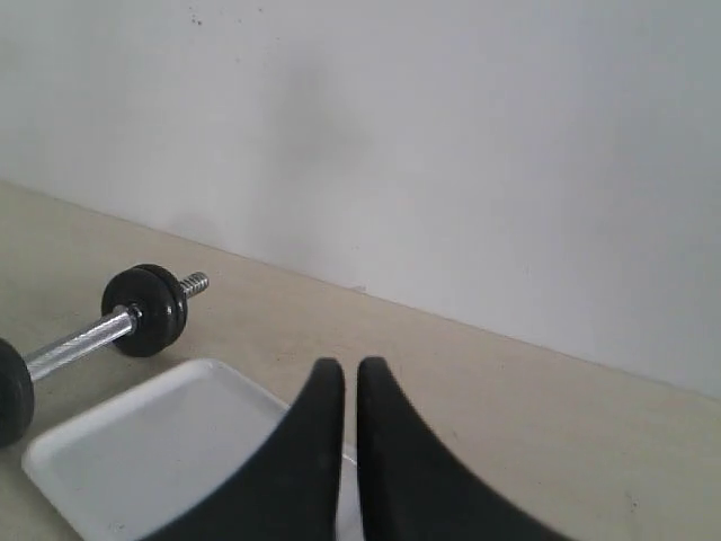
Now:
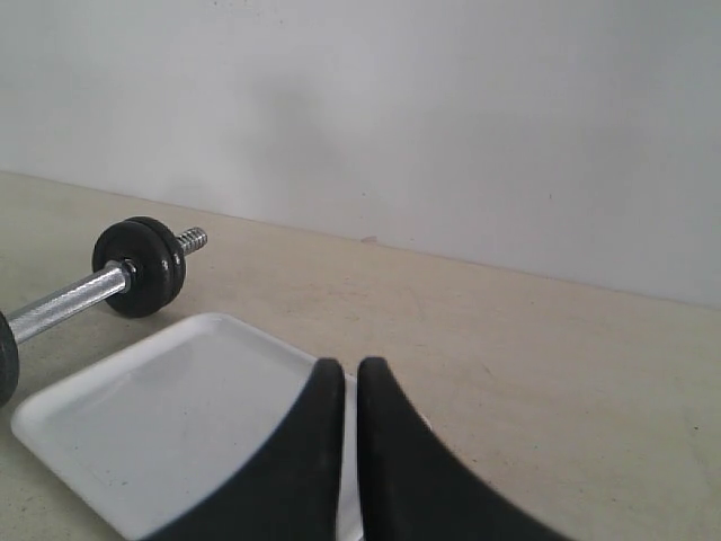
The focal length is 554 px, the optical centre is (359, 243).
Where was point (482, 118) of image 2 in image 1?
[471, 192]
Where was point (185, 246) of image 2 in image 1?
[188, 290]
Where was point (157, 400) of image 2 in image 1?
[153, 445]
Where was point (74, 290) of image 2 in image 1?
[85, 333]
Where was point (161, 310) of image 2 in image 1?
[162, 352]
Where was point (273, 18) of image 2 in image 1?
[286, 81]
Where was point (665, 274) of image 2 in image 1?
[627, 349]
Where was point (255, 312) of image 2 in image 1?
[247, 359]
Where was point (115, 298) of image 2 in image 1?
[121, 339]
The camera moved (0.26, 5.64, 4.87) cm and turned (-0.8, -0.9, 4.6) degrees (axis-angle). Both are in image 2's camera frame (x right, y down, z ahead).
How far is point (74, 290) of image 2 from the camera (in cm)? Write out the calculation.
Match in image 1: (85, 333)
Lens distortion: small
With the camera's turn undone = (85, 333) rotated by (0.8, 0.9, -4.6) degrees = (104, 346)
Shift in y = 346 − 290 = 56 px
Pixels from centre = 346 − 243 = 103 px
Depth = (focal length × move down − pixels from centre × move ahead) ÷ shift = (554 × 5.64 − 103 × 4.87) ÷ 56 = (3124.56 − 501.61) ÷ 56 = 2622.95 ÷ 56 = 46.8 cm
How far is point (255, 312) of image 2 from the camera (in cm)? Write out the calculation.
Match in image 1: (247, 359)
Lens distortion: small
With the camera's turn undone = (247, 359) rotated by (0.8, 0.9, -4.6) degrees = (266, 359)
Shift in y = 359 − 312 = 47 px
Pixels from centre = 359 − 243 = 116 px
Depth = (focal length × move down − pixels from centre × move ahead) ÷ shift = (554 × 5.64 − 116 × 4.87) ÷ 47 = (3124.56 − 564.92) ÷ 47 = 2559.64 ÷ 47 = 54.5 cm
